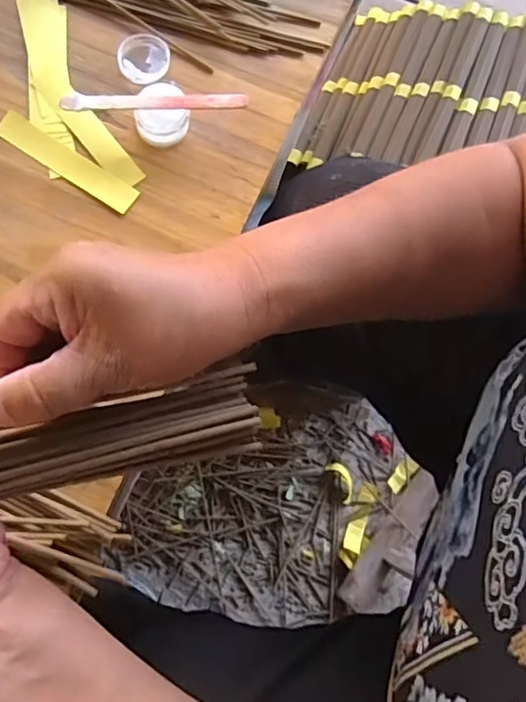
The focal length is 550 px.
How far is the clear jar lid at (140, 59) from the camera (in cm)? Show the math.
Opposite edges: (116, 57), (170, 57)
Real size: about 4.0 cm
Size in the image = 170 - 116 = 54 px
Distance from the camera = focal length * real size / size in the image = 550 * 4.0 / 54 = 40.7 cm
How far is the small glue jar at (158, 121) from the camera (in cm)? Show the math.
Opposite edges: (161, 82), (161, 148)
Real size: about 4.5 cm
Size in the image = 148 - 82 = 66 px
Distance from the camera = focal length * real size / size in the image = 550 * 4.5 / 66 = 37.5 cm
